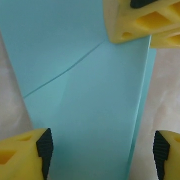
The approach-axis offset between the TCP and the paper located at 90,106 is 0.013 m.
